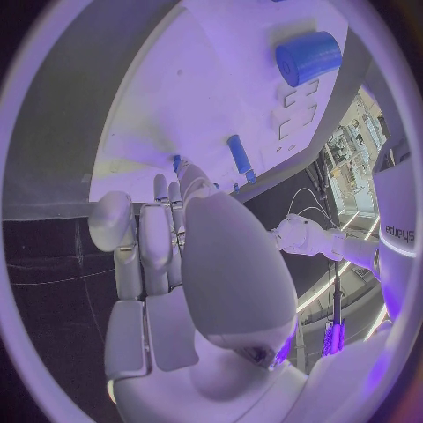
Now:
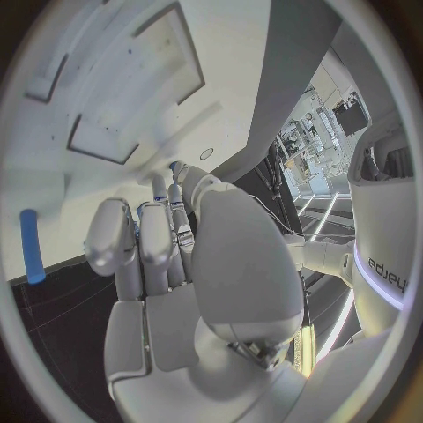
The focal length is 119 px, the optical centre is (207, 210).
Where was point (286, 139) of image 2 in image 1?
[333, 146]
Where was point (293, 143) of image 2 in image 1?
[340, 150]
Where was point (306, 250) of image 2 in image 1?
[345, 243]
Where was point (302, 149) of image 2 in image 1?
[349, 158]
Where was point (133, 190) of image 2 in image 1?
[254, 157]
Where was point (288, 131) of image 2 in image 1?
[335, 137]
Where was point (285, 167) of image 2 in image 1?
[331, 176]
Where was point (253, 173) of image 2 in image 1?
[303, 173]
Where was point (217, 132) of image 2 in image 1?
[299, 136]
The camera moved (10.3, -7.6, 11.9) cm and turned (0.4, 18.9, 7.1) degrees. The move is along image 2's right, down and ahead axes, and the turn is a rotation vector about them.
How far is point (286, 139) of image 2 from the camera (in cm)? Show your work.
Same point in image 1: (333, 146)
Lens distortion: too large to triangulate
Estimated depth ≈ 252.6 cm
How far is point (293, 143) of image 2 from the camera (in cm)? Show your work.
Same point in image 1: (340, 150)
Lens distortion: too large to triangulate
Estimated depth ≈ 246.6 cm
